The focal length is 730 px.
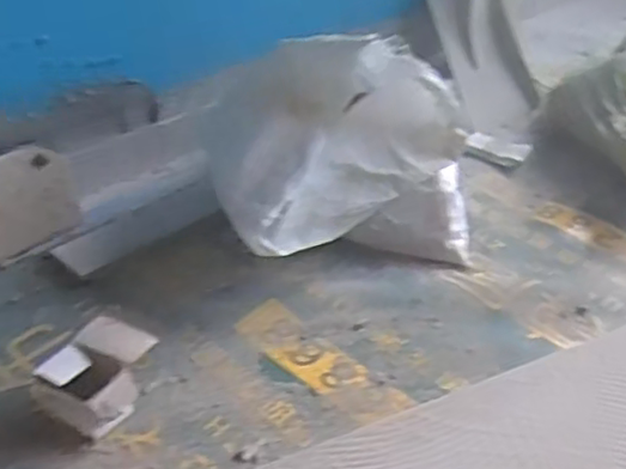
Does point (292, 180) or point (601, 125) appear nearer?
point (292, 180)

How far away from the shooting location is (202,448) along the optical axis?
0.73 meters

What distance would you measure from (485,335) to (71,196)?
573 mm

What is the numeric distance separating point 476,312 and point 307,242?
0.23 meters

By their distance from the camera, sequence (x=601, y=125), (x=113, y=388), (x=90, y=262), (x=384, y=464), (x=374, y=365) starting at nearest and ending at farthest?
(x=384, y=464) → (x=113, y=388) → (x=374, y=365) → (x=90, y=262) → (x=601, y=125)

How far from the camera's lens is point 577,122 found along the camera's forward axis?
1171 millimetres

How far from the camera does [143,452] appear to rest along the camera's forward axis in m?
0.73

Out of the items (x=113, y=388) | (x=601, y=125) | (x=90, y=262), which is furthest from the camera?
(x=601, y=125)

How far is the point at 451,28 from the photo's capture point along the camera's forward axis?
124.6cm

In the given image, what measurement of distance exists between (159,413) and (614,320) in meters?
0.56

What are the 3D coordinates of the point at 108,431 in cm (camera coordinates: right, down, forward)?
(-20.5, 19.7, 74.4)

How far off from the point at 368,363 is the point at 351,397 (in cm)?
5.5

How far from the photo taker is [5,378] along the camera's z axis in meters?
0.79

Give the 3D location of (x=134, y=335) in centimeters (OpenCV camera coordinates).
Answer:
(-18.8, 10.7, 78.3)

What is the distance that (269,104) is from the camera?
0.88 m

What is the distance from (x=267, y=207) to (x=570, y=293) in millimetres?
410

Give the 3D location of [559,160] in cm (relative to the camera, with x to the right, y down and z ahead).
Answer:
(40.6, -12.1, 118.6)

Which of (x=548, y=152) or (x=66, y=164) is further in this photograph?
(x=548, y=152)

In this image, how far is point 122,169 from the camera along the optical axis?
1.07m

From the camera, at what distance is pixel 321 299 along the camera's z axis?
0.90m

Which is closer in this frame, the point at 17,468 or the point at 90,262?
the point at 17,468

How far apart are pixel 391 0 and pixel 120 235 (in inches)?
28.25

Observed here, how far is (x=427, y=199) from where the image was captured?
3.144 ft
